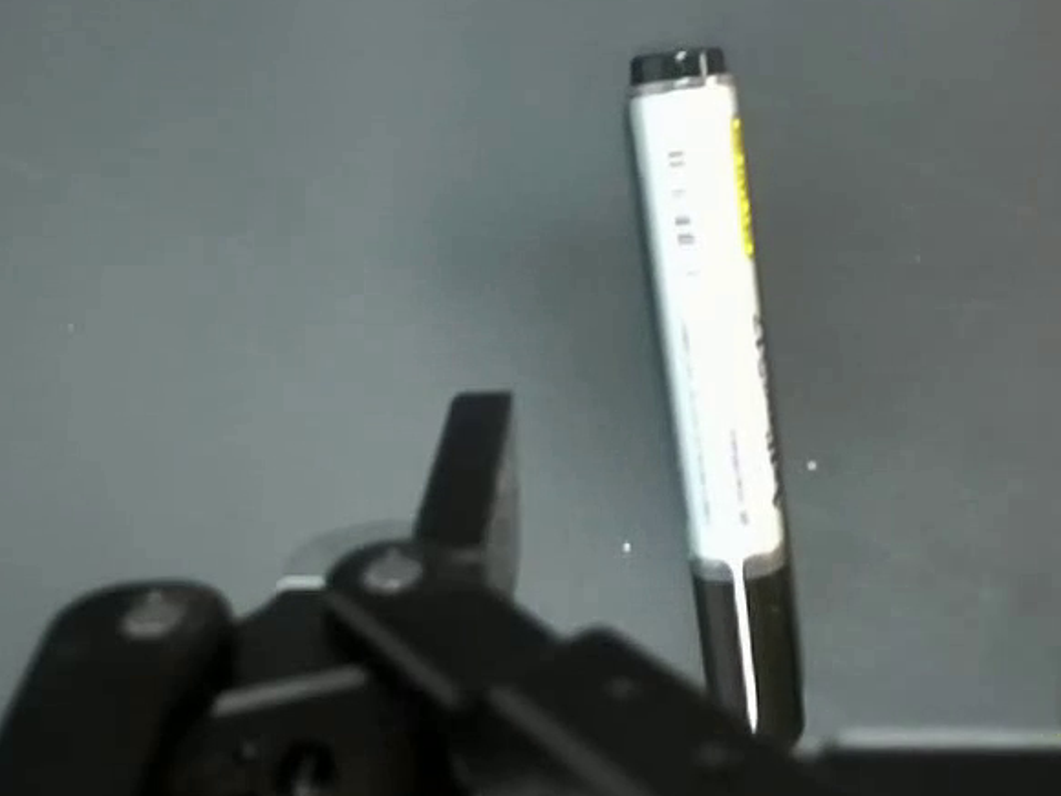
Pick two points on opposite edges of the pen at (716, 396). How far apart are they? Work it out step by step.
Actual span: about 1.8 cm
Edge pixels: (669, 403), (769, 390)
Span in pixels = sqrt((769 - 669)^2 + (403 - 390)^2) = 101 px
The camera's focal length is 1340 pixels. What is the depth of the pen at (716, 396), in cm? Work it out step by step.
Distance from the camera = focal length * actual span / span in pixels = 1340 * 1.8 / 101 = 23.9 cm
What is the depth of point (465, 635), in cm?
10.5
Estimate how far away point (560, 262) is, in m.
0.250
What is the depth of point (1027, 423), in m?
0.250
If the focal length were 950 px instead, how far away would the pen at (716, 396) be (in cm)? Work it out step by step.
Distance from the camera = focal length * actual span / span in pixels = 950 * 1.8 / 101 = 16.9 cm
